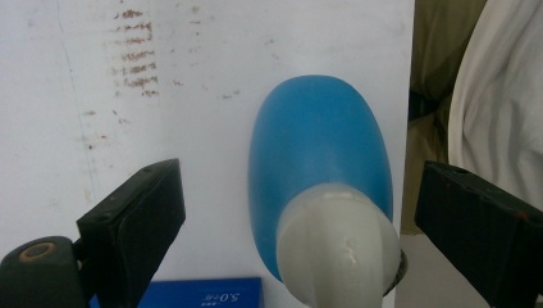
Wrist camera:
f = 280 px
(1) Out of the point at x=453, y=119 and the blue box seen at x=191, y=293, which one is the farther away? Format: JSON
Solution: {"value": "point at x=453, y=119"}
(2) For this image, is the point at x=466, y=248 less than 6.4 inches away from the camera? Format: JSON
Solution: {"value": true}
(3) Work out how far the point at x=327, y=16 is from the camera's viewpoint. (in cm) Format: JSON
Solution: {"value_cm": 23.7}
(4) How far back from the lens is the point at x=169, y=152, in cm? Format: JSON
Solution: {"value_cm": 26.2}
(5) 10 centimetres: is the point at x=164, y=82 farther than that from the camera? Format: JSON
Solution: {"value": true}
